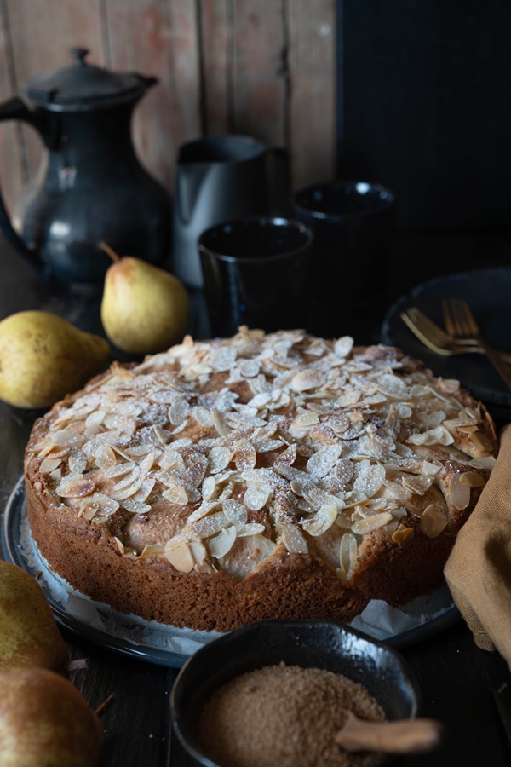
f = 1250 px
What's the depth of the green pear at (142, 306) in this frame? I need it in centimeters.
85.0 cm
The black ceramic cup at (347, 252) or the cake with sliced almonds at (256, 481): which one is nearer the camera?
The cake with sliced almonds
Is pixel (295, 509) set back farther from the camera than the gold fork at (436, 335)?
No
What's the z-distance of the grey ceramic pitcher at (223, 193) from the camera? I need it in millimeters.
946 mm
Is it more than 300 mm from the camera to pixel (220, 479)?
Yes
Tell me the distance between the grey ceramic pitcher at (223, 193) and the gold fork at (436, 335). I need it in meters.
0.212 m
